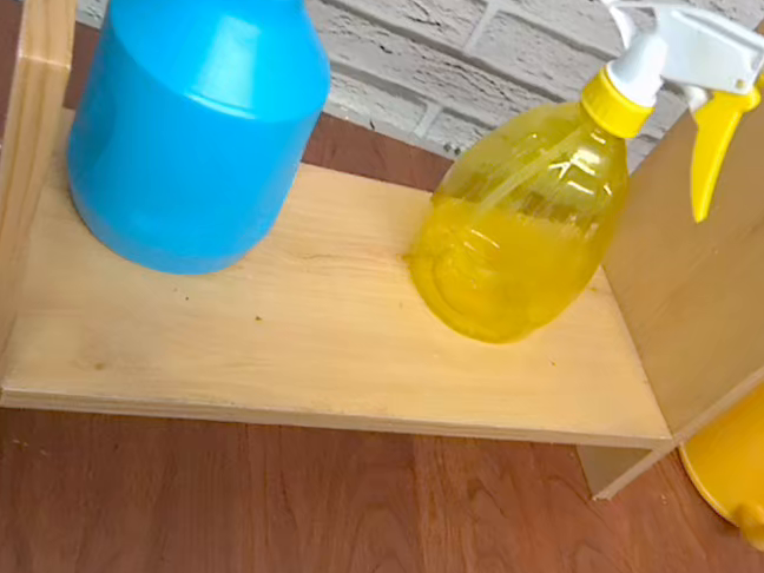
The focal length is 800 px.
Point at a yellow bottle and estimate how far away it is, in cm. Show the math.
Pixel: (522, 217)
Edge pixels: (464, 333), (721, 17)
Apparent size = √((721 - 464)² + (333 - 17)²) = 407 px
True size ≈ 18.3 cm
Depth = focal length · true size / apparent size = 800 · 18.3 / 407 = 36.0 cm
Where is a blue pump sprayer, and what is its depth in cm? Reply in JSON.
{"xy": [208, 90], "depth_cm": 28.6}
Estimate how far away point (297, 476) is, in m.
0.414
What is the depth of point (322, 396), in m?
0.353
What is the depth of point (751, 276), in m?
0.418
